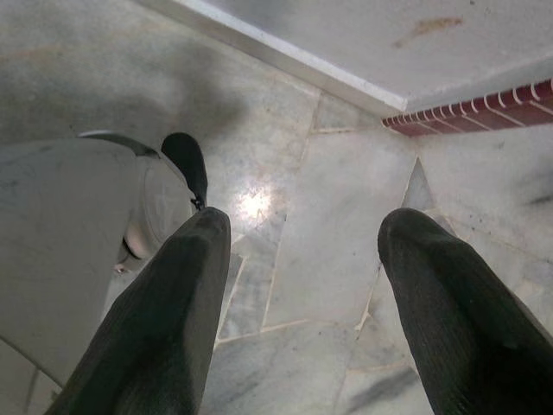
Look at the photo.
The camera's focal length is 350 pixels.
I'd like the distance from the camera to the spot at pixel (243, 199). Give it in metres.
about 0.638 m
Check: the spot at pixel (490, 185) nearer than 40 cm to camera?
no
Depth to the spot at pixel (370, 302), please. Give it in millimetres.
about 706 mm
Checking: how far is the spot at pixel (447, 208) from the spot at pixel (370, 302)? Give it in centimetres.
about 24.3 cm
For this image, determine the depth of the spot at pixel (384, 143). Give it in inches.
about 25.9 in
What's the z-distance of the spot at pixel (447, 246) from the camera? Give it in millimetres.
about 74 mm
